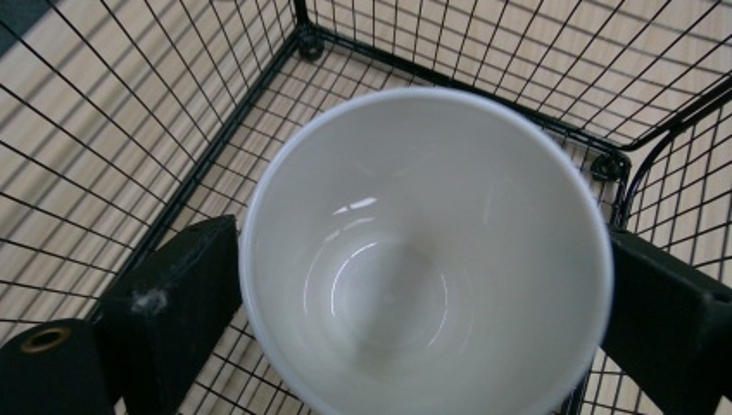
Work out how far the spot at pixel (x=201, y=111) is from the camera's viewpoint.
211 millimeters
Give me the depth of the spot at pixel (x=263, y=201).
75 millimeters
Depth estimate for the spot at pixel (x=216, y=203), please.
192 millimeters
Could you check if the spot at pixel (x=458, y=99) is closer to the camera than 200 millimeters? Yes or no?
yes
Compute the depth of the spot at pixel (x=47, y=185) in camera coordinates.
195 millimeters
